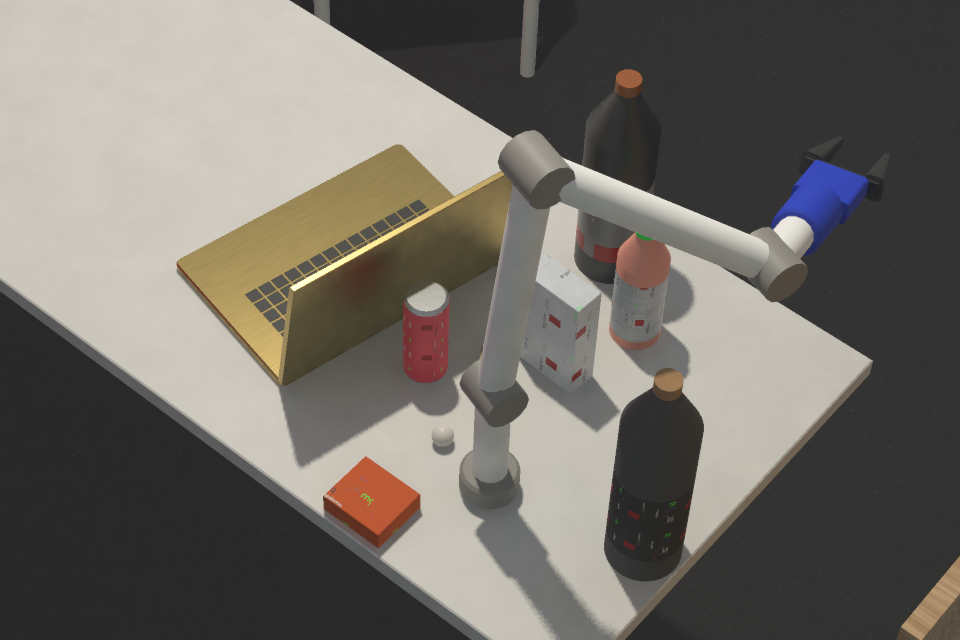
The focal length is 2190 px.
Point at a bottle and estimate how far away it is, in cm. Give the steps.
Position in the image: (653, 480)
Edges: (614, 467), (694, 481)
Size in the image = sqrt((694 - 614)**2 + (481 - 467)**2) = 81 px
Actual size ~ 8.5 cm
Distance = focal length * actual size / size in the image = 2190 * 8.5 / 81 = 229.8 cm
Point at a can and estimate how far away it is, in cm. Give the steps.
Position in the image: (425, 331)
Edges: (403, 332), (448, 332)
Size in the image = 448 - 403 = 45 px
Actual size ~ 5.2 cm
Distance = focal length * actual size / size in the image = 2190 * 5.2 / 45 = 253.1 cm
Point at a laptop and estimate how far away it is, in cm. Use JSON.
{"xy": [357, 282], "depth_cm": 249.1}
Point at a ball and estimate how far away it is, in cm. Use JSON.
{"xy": [442, 435], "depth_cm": 252.5}
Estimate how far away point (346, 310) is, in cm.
253.3
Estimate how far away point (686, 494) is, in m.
2.328
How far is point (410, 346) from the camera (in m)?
2.552
